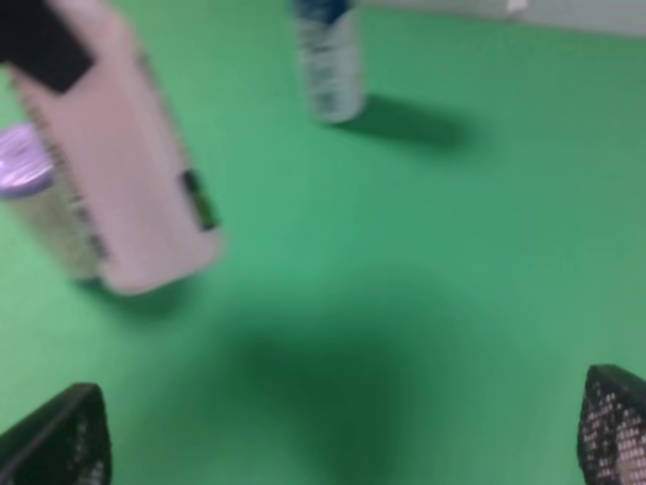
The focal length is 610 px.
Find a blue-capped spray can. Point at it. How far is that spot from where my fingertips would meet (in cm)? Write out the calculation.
Where the fingertips would meet: pixel (344, 403), depth ≈ 12.0 cm
Blue-capped spray can: pixel (328, 56), depth ≈ 45.4 cm
Forward = object depth - fingertip depth = 45.4 - 12.0 = 33.4 cm
Right of the fingertips ≈ 0.1 cm
Down from the fingertips ≈ -17.3 cm
Total distance = √(forward² + right² + down²) = √(33.4² + 0.1² + (-17.3)²) = 37.6 cm
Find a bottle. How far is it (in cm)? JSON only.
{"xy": [122, 172], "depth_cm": 24.2}
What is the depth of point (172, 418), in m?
0.384
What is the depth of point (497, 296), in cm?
41.2
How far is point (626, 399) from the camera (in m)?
0.105
